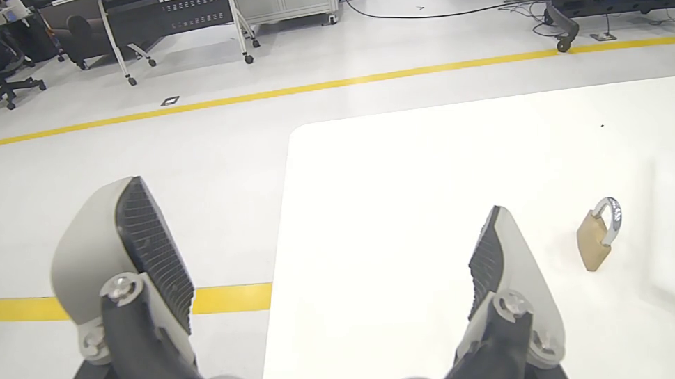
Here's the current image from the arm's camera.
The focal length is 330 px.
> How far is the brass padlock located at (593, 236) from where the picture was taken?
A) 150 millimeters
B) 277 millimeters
B)
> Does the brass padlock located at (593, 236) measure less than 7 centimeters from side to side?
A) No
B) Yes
B)
